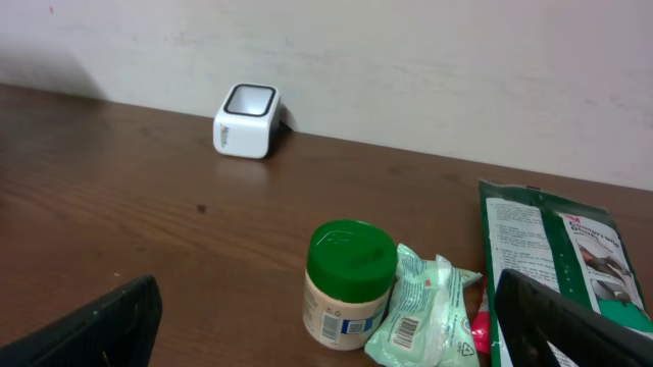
how far forward along the approach axis is the crinkled pale-green packet relative to the finger tips
Report lengths in cm.
~10.5 cm.
My fingers vs the crinkled pale-green packet: how far apart, left to right? Report lengths in cm.
Right 7.4 cm.
The gripper tips — how far from the small white cube scanner? Report lengths in cm.
~44.2 cm.
if the hand moves 24 cm straight ahead, does it still fall short of the green lid
No.
